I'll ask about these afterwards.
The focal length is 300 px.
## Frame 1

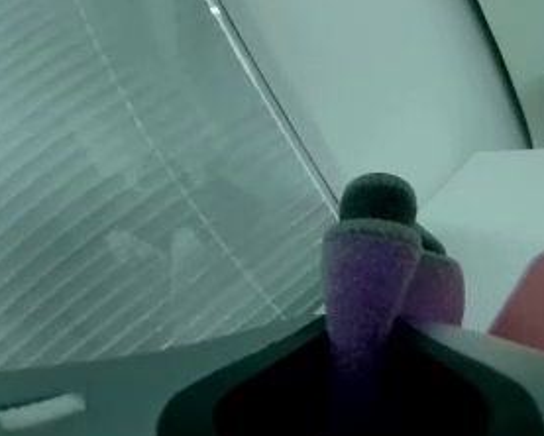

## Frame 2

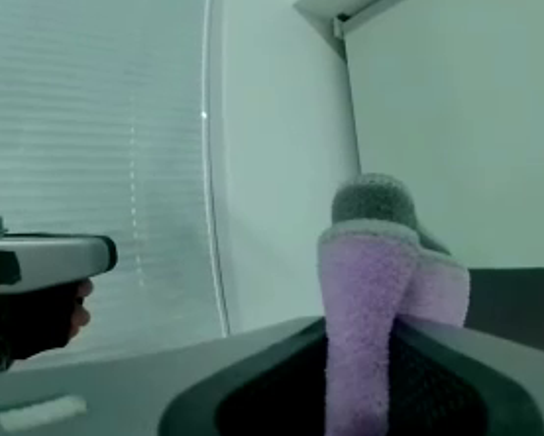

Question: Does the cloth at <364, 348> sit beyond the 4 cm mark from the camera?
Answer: yep

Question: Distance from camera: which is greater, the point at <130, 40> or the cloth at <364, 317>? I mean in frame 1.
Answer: the point at <130, 40>

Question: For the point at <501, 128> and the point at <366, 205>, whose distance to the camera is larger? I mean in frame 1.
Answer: the point at <501, 128>

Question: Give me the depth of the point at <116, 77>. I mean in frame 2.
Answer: 58.3 cm

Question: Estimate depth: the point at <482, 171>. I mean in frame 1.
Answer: 38.3 cm

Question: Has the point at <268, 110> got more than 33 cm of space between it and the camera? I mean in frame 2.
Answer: yep

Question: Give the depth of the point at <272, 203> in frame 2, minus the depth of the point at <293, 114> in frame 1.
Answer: 37.2 cm

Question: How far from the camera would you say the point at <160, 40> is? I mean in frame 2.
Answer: 62.5 cm

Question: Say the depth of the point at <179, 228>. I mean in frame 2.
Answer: 65.4 cm

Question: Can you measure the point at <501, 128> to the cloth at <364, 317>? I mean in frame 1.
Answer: 62.1 cm

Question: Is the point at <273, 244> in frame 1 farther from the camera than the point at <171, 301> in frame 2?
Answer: nope

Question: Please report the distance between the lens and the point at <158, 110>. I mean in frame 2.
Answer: 63.2 cm

